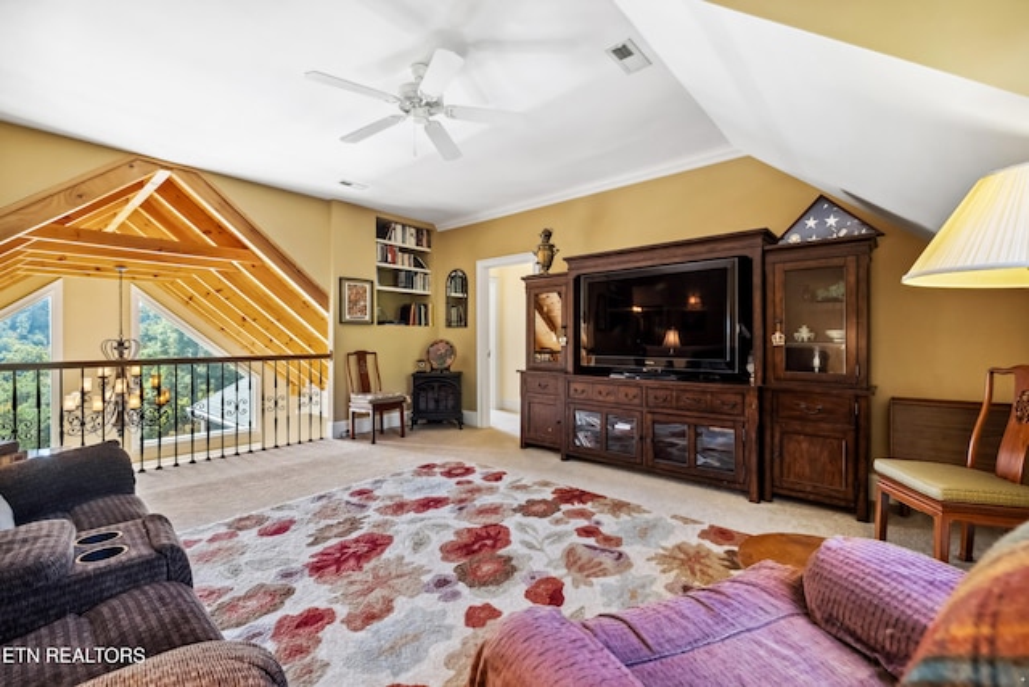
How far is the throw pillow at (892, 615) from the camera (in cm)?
91.8
